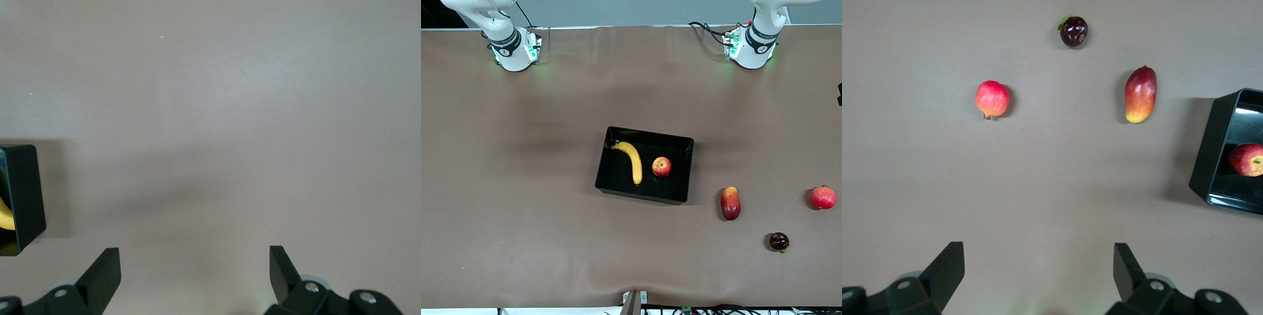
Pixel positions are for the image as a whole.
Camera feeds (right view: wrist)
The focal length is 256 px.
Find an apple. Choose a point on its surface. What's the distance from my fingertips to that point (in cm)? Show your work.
Where the fingertips would meet: pixel (1038, 256), depth: about 16.4 cm
Apple: pixel (1247, 159), depth: about 53.7 cm
Ahead = object depth - fingertip depth = 53.7 - 16.4 = 37.3 cm
Right of the fingertips: about 42.1 cm
Down from the fingertips: about -6.3 cm
Straight-line distance = sqrt(ahead^2 + right^2 + down^2) = sqrt(37.3^2 + 42.1^2 + (-6.3)^2) = 56.6 cm
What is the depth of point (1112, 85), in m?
0.597
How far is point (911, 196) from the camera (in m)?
0.681
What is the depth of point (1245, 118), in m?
0.586
